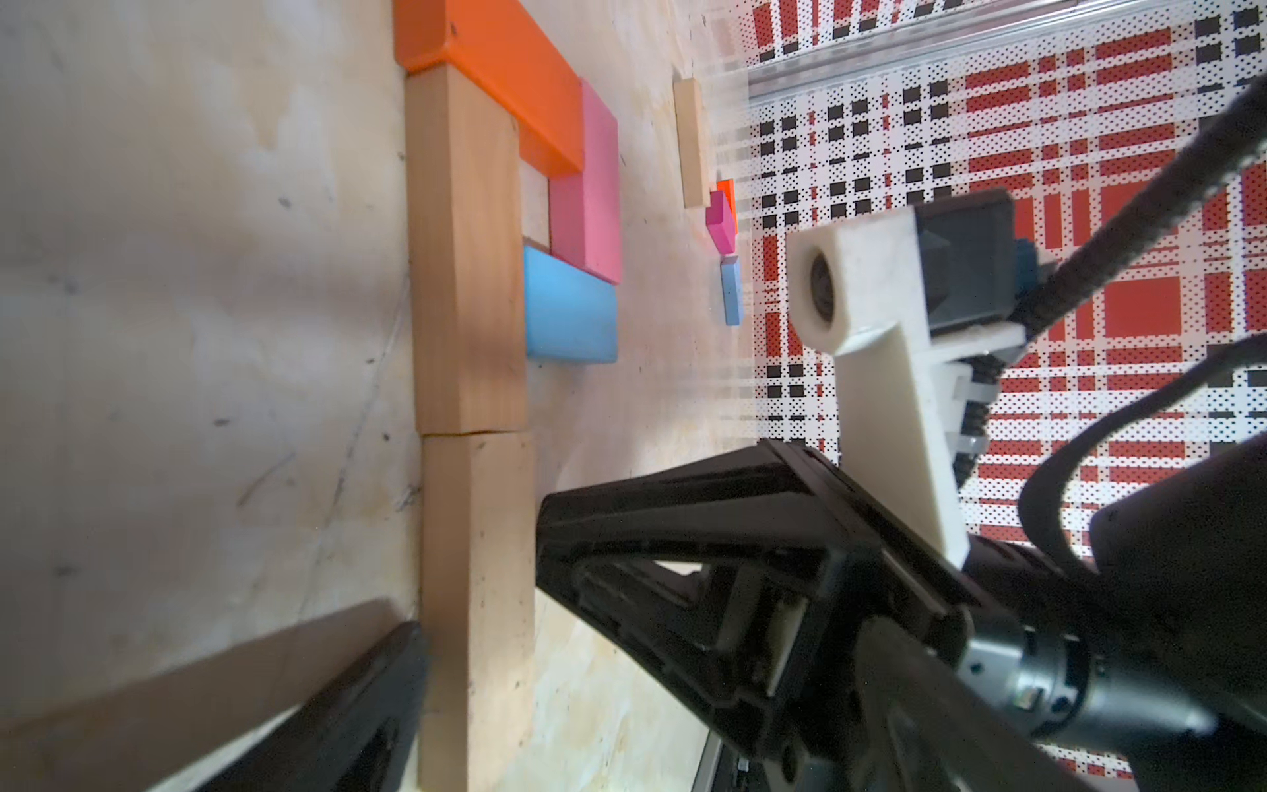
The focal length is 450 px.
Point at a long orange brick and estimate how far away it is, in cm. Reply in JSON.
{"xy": [486, 37], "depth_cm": 10.3}
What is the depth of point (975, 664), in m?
0.101
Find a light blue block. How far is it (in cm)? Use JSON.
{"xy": [569, 301], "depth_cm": 13.8}
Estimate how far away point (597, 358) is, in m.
0.155
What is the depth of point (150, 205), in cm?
6.0
